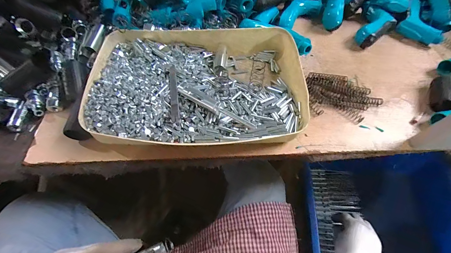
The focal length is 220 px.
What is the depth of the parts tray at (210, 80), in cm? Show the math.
Endpoints: (81, 98), (309, 94)
Real span: about 38.0 cm
Apparent span = sqrt((309 - 81)^2 + (98 - 94)^2) = 228 px
Distance from the camera = focal length * real span / apparent span = 220 * 38.0 / 228 = 36.7 cm
